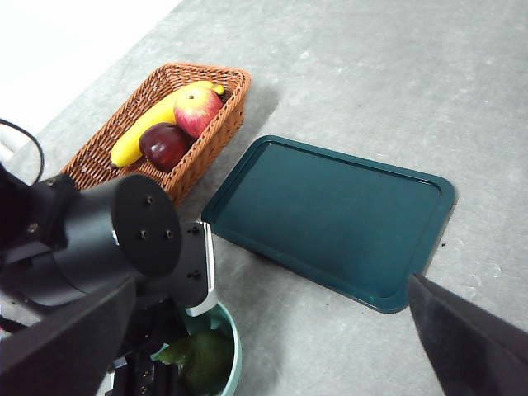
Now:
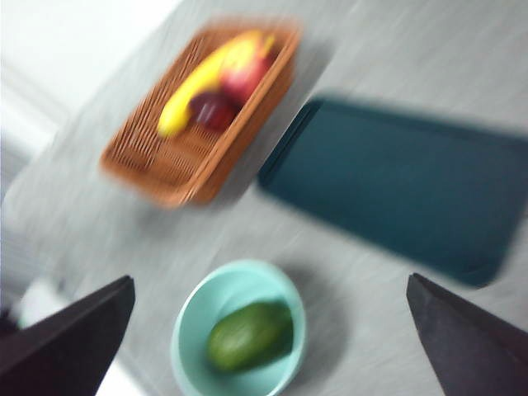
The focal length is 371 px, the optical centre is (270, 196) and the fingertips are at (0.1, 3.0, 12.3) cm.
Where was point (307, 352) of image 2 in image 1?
[243, 379]
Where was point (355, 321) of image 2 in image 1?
[287, 348]
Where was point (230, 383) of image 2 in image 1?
out of view
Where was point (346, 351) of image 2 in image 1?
[279, 376]
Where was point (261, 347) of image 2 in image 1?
[201, 383]
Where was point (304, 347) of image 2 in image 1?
[240, 375]
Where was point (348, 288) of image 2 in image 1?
[281, 317]
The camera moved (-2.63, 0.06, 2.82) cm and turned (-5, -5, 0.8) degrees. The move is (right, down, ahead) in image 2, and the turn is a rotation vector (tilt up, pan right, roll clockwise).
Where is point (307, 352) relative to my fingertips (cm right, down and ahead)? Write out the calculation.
Match in image 1: (243, 379)
Lens distortion: small
With the camera's turn undone = (243, 379) rotated by (5, 5, -0.8) degrees = (278, 340)
Disparity in x = 278 - 307 = -29 px
Pixels from centre = 278 - 270 = 8 px
Depth = (focal length * move right - pixels from centre * move ahead) / disparity = (371 * (-2.63) - 8 * 2.82) / (-29) = (-975.73 - 22.56) / (-29) = -998.29 / (-29) = 34.4 cm
Right of the camera: about 3.4 cm
Down from the camera: about 14.3 cm
From the fingertips = (right, down, depth) - fingertips = (3.4, 14.3, 34.4) - (0.1, 3.0, 12.3) = (3.3, 11.3, 22.1) cm
Between the fingers? no
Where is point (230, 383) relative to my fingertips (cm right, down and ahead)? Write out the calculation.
Match in image 1: out of view, so can't triangulate
Estimated depth: about 32.6 cm
Right of the camera = (x - centre x) * depth / focal length = (230 - 270) * 32.6 / 371 = -3.5 cm
Down from the camera = (y - centre y) * depth / focal length = (383 - 196) * 32.6 / 371 = 16.4 cm
From the fingertips = (right, down, depth) - fingertips = (-3.5, 16.4, 32.6) - (0.1, 3.0, 12.3) = (-3.6, 13.4, 20.3) cm
Between the fingers? no
